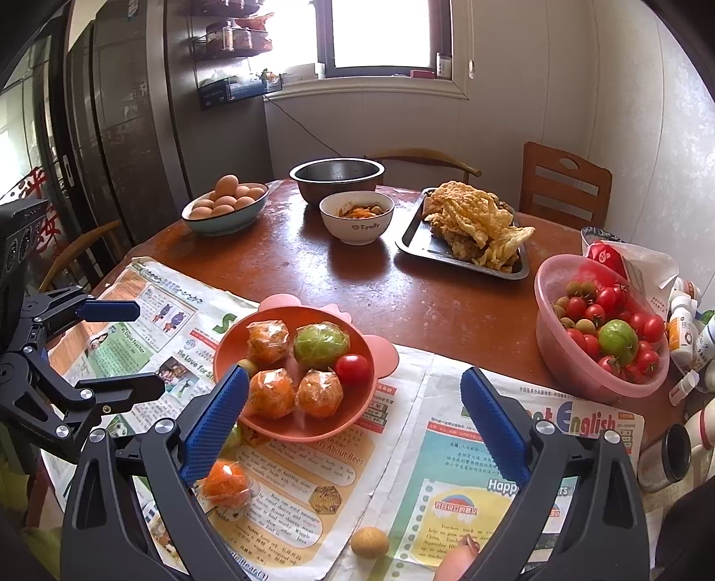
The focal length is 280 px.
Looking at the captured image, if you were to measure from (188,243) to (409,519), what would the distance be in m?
0.545

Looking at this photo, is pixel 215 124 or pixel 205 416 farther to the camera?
pixel 215 124

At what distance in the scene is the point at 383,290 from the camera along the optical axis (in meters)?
0.341

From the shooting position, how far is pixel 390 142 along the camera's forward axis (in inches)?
41.48

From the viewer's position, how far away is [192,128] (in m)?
0.685

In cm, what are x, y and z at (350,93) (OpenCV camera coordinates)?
(-1.6, -86.0, 93.8)

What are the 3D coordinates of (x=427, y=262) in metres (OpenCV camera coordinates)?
(0.105, -0.047, 0.383)

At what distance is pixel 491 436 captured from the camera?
80mm

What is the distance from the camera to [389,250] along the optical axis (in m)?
0.409

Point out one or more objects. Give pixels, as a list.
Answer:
- white bowl (358,219)

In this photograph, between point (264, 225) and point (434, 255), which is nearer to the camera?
point (434, 255)

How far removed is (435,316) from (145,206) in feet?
3.536

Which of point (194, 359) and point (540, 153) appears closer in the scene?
point (194, 359)

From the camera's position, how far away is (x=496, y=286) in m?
0.338

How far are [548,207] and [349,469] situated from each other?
1.085 metres

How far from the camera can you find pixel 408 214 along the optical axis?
505 mm

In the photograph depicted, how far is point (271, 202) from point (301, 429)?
51.1 centimetres

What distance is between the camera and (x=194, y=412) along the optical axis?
0.251ft
